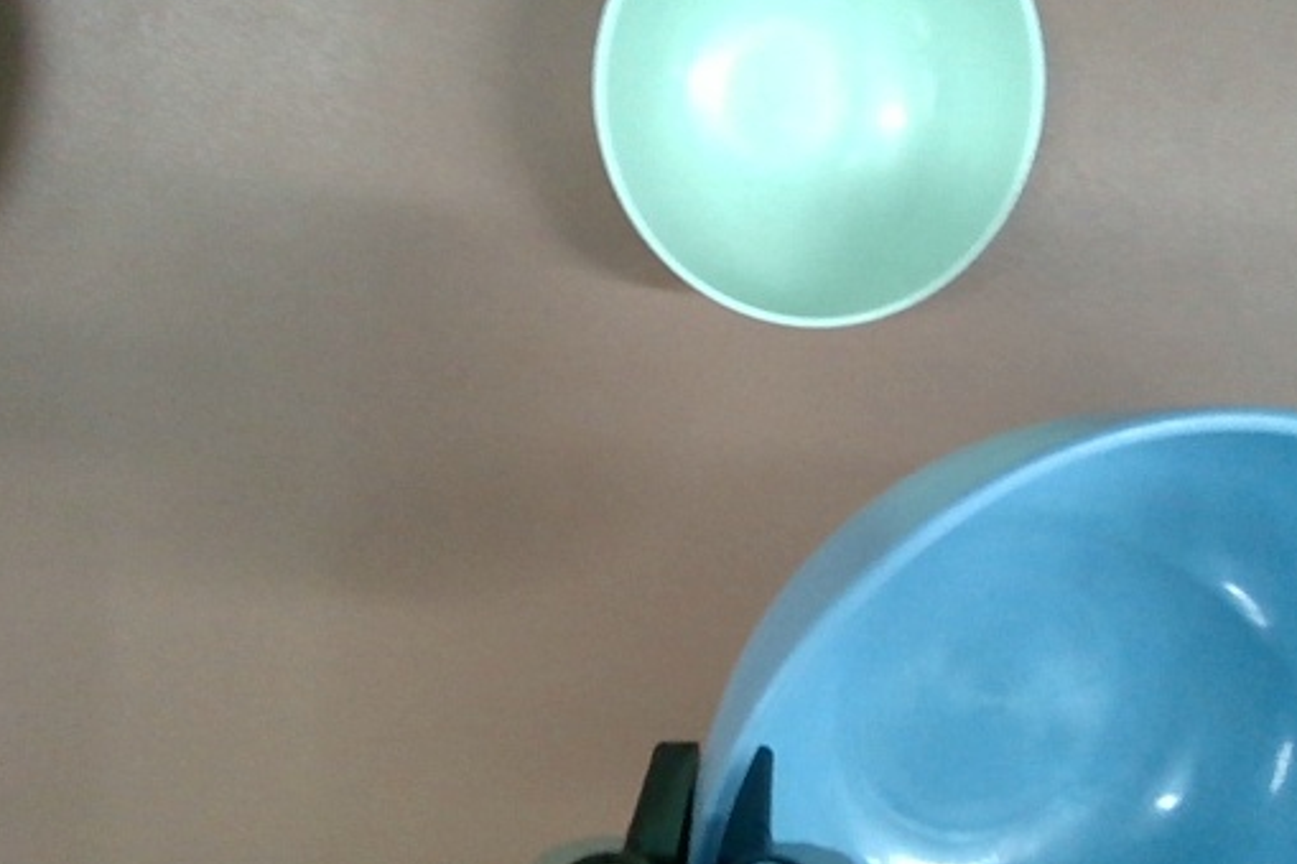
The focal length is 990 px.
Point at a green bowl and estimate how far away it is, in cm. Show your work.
Location: (824, 82)
Edges: (594, 84), (1043, 84)
Apparent span = 1043 − 594 = 449 px
True span ≈ 13.7 cm
Distance = focal length × true span / apparent span = 990 × 13.7 / 449 = 30.2 cm
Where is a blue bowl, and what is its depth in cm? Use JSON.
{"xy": [1191, 684], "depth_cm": 18.8}
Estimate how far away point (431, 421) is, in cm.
34.9
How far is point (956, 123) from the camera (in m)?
0.33
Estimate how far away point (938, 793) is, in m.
0.20
